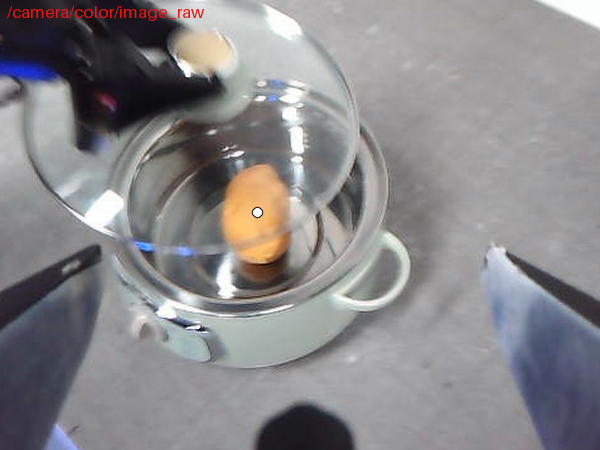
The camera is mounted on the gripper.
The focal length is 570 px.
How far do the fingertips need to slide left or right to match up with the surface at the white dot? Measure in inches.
left: 1.3
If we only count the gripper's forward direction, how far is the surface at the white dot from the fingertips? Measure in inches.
12.9
